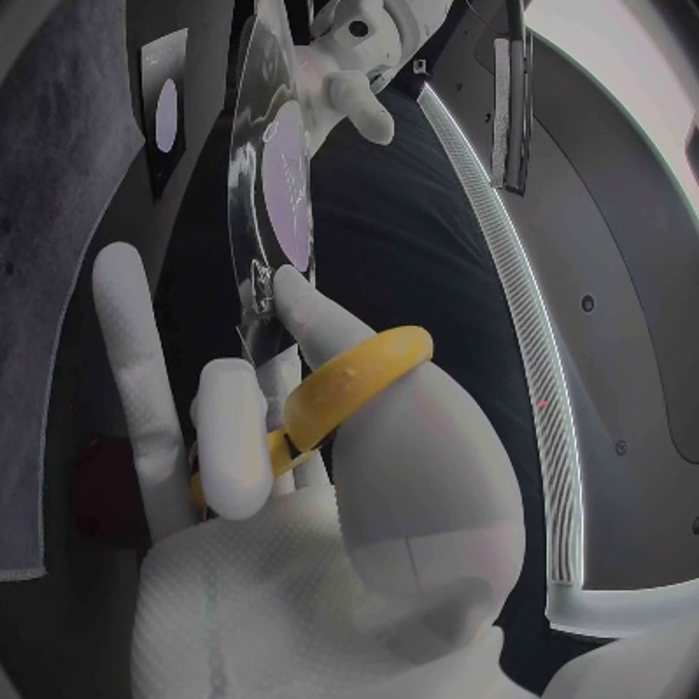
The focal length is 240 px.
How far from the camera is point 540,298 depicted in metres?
1.21

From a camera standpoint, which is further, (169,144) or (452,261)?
(452,261)

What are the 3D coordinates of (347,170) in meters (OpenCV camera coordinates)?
(-0.001, -0.849, 1.264)

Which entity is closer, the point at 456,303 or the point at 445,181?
the point at 456,303

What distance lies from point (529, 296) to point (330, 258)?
1.30 metres

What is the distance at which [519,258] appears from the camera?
1.35 m

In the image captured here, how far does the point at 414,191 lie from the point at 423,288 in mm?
666

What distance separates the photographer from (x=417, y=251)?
1252mm

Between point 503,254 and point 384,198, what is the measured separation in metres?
0.95

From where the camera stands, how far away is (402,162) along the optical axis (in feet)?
5.01

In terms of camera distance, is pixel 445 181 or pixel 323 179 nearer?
pixel 323 179

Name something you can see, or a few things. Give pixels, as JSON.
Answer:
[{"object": "yellow handle", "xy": [360, 382]}, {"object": "mat", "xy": [20, 218]}]

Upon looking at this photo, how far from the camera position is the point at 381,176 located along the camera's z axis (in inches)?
53.73

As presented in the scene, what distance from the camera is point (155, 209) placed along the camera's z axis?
243mm

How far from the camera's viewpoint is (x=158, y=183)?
0.767 ft

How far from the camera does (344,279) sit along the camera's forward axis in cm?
100.9

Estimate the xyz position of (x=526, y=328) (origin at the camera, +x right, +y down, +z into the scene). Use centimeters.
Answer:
(116.9, -13.5, 131.9)

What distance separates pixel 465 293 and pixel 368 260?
62.1cm
